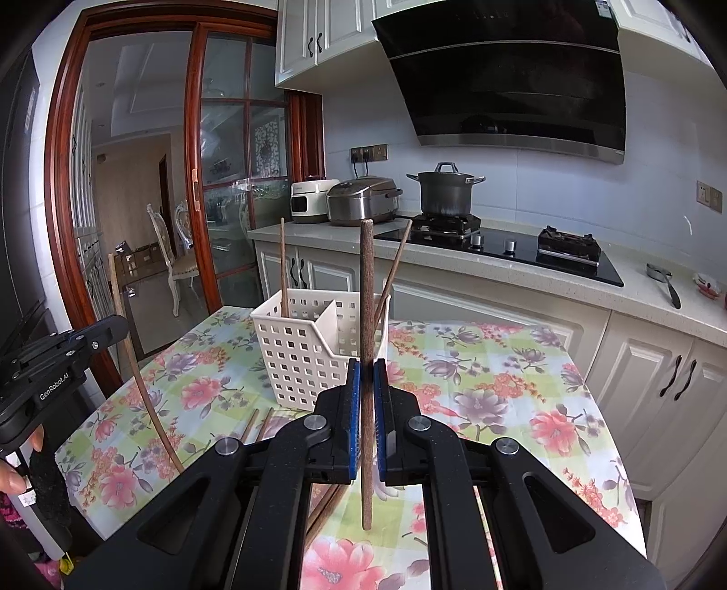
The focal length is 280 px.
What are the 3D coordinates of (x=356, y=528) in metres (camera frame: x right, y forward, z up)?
(-0.008, 0.202, -0.219)

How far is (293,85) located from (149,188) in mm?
4936

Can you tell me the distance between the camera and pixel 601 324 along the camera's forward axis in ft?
1.632

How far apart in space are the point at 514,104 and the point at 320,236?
911mm

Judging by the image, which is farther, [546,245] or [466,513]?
[546,245]

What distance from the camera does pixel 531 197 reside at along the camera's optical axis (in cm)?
97.6

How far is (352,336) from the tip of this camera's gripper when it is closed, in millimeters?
245

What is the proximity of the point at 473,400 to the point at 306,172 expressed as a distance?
1.701 metres

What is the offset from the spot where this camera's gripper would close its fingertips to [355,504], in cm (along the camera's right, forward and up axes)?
(-1.1, 10.0, -17.1)

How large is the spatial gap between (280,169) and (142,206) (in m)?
4.750

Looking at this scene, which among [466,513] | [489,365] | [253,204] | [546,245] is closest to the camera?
[466,513]

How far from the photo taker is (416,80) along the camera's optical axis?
2.803 ft

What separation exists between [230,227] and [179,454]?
141.5 cm

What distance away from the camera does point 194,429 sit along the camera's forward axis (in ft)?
1.013

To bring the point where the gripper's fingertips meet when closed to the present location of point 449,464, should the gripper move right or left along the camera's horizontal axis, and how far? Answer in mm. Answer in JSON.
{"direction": "right", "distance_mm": 19}

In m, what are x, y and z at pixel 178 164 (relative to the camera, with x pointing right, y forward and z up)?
(-3.204, 3.603, 2.333)

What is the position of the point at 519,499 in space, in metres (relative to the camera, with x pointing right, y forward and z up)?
(0.033, 0.042, -0.043)

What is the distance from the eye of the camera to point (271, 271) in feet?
4.419

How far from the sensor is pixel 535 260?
0.655m

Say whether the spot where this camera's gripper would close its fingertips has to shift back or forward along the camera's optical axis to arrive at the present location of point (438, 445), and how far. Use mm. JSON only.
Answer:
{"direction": "back", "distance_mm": 65}

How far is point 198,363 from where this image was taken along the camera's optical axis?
1.485 feet

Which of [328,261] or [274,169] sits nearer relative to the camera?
[328,261]

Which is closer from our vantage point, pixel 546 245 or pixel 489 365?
pixel 489 365

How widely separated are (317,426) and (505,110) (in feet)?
3.784

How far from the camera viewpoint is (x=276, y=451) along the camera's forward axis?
62 mm

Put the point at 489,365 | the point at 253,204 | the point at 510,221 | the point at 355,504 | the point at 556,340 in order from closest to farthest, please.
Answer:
1. the point at 355,504
2. the point at 489,365
3. the point at 556,340
4. the point at 510,221
5. the point at 253,204

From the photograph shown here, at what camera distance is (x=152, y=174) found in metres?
3.978
